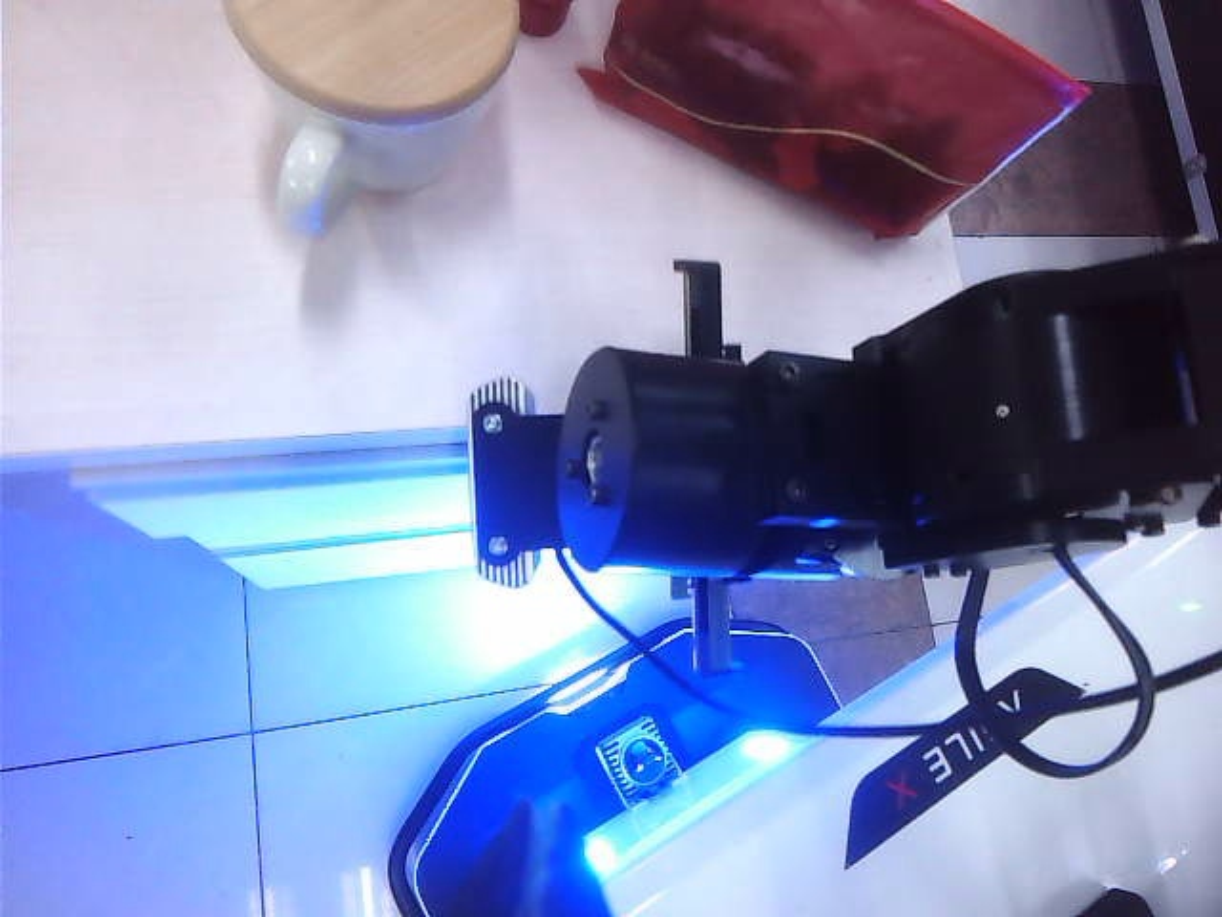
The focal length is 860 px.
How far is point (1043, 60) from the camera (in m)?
0.368
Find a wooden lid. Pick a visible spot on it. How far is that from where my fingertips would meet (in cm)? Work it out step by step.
Where the fingertips would meet: pixel (542, 808), depth ≈ 9.5 cm
Wooden lid: pixel (363, 58), depth ≈ 30.6 cm
Ahead = object depth - fingertip depth = 30.6 - 9.5 = 21.1 cm
Right of the fingertips ≈ -8.3 cm
Down from the fingertips ≈ -17.9 cm
Distance = √(ahead² + right² + down²) = √(21.1² + (-8.3)² + (-17.9)²) = 28.9 cm
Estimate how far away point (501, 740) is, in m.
1.011
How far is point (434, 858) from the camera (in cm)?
97.3
